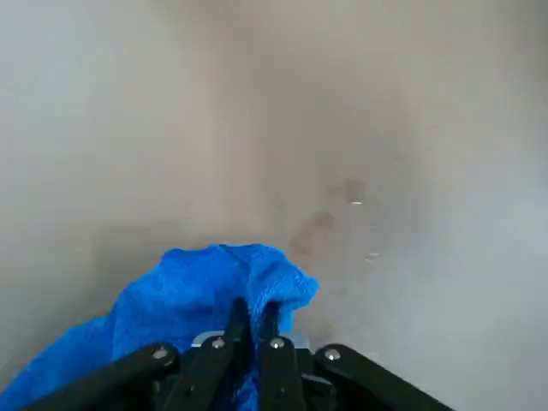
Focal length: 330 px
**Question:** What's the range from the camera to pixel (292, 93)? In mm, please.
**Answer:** 244 millimeters.

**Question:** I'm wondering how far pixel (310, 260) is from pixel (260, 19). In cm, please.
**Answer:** 18.5 centimeters.

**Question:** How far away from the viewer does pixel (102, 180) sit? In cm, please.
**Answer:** 19.0 centimeters.

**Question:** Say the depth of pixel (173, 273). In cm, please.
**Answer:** 15.2 centimeters.

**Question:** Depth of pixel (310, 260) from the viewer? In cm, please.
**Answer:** 21.8 centimeters.

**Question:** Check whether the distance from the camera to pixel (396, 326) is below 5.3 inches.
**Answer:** No.

